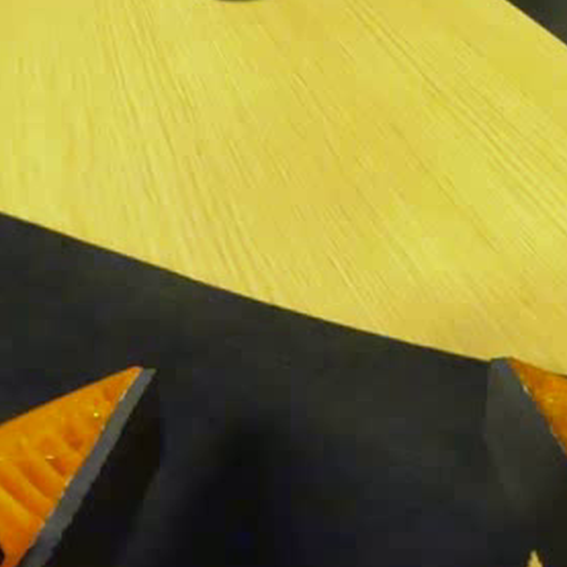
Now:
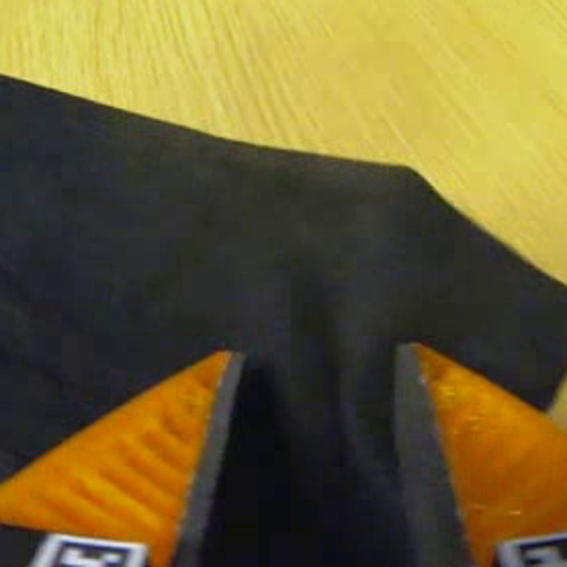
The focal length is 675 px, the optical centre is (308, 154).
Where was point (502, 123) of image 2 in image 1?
[438, 263]
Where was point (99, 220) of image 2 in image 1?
[80, 355]
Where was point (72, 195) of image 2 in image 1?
[55, 331]
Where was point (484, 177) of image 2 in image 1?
[420, 315]
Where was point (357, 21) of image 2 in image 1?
[308, 161]
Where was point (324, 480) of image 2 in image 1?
out of view
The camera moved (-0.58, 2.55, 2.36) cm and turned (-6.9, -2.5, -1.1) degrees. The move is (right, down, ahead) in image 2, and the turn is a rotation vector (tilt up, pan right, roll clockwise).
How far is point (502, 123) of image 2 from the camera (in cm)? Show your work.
Same point in image 1: (438, 263)
Lens distortion: too large to triangulate
Depth ≈ 19.5 cm
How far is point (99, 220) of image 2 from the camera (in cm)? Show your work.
Same point in image 1: (80, 355)
Lens distortion: too large to triangulate
Depth ≈ 18.1 cm
